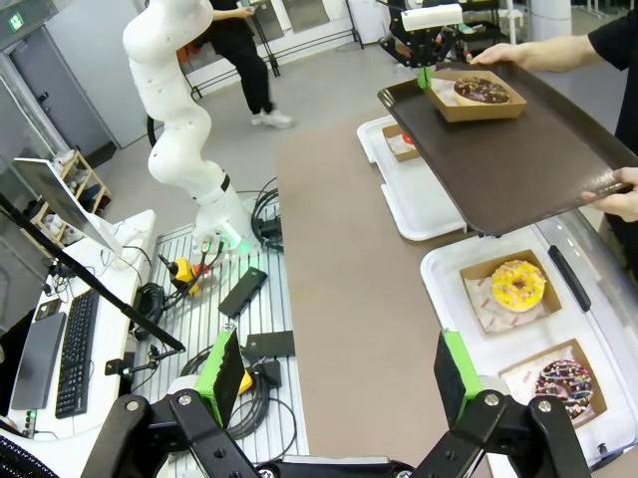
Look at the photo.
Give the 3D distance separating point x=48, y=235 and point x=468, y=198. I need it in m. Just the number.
3.206
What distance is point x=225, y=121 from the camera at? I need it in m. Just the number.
3.324
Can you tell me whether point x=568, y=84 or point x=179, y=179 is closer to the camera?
point x=179, y=179
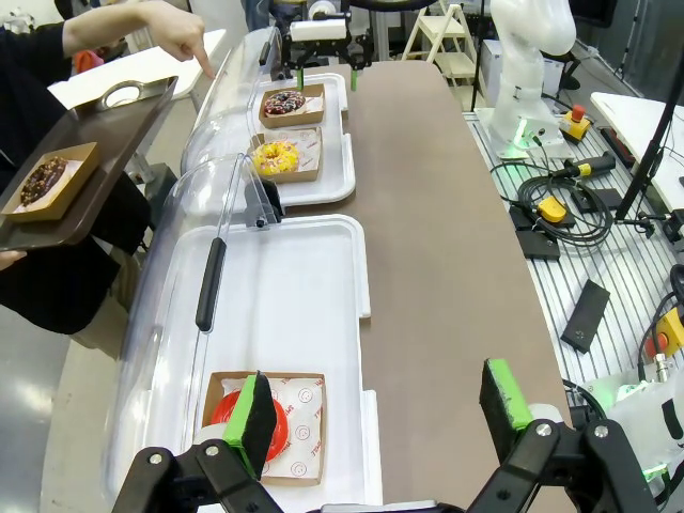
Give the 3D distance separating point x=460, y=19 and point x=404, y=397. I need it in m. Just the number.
2.020
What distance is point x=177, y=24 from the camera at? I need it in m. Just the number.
0.471
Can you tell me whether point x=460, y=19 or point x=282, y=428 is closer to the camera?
point x=282, y=428
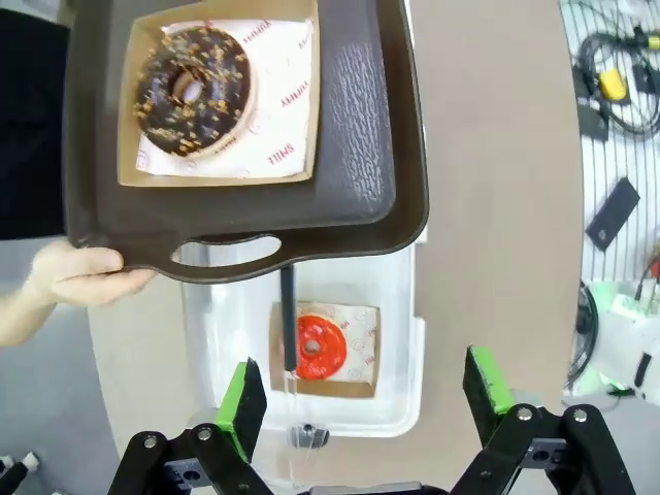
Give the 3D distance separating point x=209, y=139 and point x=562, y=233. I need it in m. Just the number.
0.475
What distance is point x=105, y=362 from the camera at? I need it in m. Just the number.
1.567
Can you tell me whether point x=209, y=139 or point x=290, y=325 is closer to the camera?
point x=209, y=139
